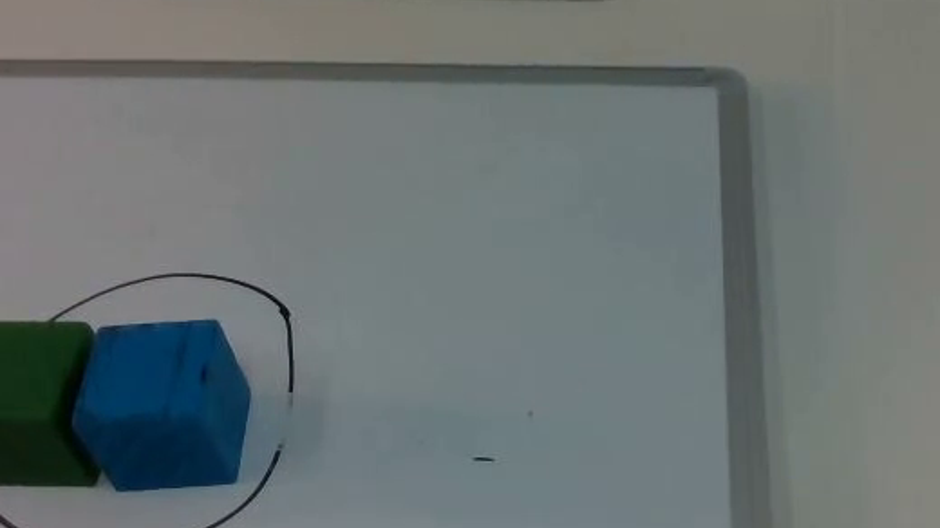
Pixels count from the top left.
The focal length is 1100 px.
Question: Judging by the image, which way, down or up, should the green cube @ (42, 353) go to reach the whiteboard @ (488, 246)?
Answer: up

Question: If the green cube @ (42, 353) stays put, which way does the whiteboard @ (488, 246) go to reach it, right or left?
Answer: left

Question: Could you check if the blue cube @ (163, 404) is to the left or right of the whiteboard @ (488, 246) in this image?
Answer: left

